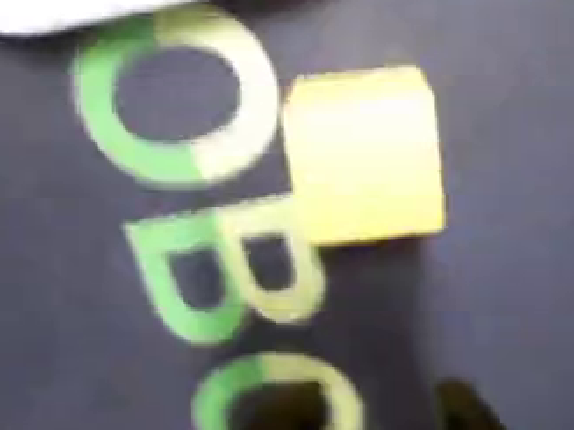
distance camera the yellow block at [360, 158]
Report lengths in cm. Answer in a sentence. Seen from the camera, the yellow block at [360, 158] lies at a depth of 9.0 cm.
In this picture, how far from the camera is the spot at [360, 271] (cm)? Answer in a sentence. Measured from the camera, the spot at [360, 271] is 12.5 cm away.
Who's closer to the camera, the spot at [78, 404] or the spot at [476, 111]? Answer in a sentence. Of the spot at [78, 404] and the spot at [476, 111], the one in front from the camera's view is the spot at [476, 111].
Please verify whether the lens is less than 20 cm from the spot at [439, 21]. Yes
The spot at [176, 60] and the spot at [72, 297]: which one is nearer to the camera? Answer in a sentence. From the camera's viewpoint, the closer of the spot at [176, 60] and the spot at [72, 297] is the spot at [176, 60].
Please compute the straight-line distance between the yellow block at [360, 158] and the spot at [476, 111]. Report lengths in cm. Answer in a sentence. The direct distance between the yellow block at [360, 158] and the spot at [476, 111] works out to 3.0 cm.
